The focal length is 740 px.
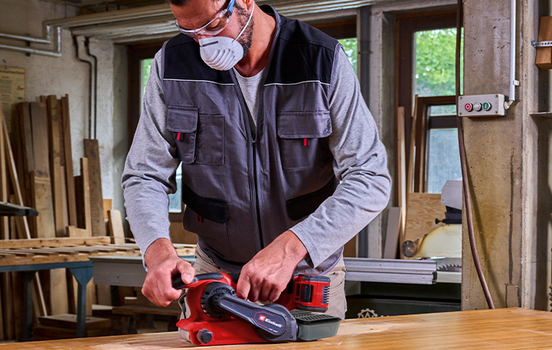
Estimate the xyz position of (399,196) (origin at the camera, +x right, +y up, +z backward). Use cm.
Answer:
(109, -19, -651)

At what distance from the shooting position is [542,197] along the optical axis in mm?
2430

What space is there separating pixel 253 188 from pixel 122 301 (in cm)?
586

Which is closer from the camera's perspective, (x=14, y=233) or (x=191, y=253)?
(x=191, y=253)

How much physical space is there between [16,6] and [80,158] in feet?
5.44

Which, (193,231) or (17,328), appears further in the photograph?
(17,328)

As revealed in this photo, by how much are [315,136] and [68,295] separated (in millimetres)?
5697

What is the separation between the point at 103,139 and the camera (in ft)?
26.7

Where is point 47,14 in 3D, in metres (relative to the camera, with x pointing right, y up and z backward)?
(-2.37, 1.67, -7.64)

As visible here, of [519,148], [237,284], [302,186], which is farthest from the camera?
[519,148]

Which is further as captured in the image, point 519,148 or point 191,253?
point 191,253

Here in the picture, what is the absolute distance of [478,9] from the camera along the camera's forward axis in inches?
94.2

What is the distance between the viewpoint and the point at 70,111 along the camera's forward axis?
7722 millimetres

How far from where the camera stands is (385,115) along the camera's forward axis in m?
6.63

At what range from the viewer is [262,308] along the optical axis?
5.01ft

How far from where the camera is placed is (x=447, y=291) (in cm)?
353

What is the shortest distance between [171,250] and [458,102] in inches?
45.0

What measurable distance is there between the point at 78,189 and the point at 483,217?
18.8 ft

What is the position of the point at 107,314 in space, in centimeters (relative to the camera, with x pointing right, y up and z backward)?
(-154, -127, -676)

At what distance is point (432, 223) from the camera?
5882mm

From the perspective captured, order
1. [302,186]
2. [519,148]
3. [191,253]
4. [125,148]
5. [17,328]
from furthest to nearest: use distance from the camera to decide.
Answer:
[125,148] > [17,328] > [191,253] > [519,148] > [302,186]

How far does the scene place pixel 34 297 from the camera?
22.1ft

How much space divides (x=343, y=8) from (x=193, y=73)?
500 cm
